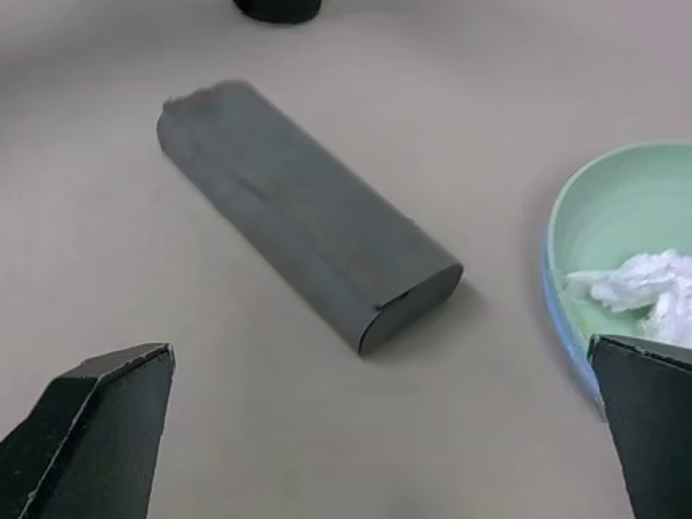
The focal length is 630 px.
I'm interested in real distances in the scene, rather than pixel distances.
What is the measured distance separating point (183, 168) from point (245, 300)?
3.18 inches

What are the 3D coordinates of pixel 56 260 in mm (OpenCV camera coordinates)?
(-122, 0, 260)

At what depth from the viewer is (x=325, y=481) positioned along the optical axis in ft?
0.688

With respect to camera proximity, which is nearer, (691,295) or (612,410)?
(612,410)

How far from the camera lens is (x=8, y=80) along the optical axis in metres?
0.337

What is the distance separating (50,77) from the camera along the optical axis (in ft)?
1.127

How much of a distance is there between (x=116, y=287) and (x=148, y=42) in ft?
0.608

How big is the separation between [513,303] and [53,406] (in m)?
0.229

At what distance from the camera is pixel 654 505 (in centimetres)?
8.5

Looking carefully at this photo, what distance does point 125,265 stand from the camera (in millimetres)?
263

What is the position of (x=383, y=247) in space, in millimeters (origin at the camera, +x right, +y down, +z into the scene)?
(15, -4, 251)

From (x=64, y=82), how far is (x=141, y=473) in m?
0.313

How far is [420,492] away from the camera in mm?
211

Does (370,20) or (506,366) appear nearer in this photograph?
(506,366)

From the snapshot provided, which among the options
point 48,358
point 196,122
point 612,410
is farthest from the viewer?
point 196,122

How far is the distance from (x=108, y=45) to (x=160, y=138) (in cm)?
10.7

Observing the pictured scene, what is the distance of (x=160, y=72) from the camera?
0.356 m

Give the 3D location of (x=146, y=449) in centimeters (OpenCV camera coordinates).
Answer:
(-2.9, 2.8, 8.9)

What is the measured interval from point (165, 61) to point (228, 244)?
0.146m

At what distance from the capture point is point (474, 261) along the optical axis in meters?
0.287

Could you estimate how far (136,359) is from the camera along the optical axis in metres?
0.087

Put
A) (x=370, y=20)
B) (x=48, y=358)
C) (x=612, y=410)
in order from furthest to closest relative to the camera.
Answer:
1. (x=370, y=20)
2. (x=48, y=358)
3. (x=612, y=410)

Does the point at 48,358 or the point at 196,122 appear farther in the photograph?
the point at 196,122
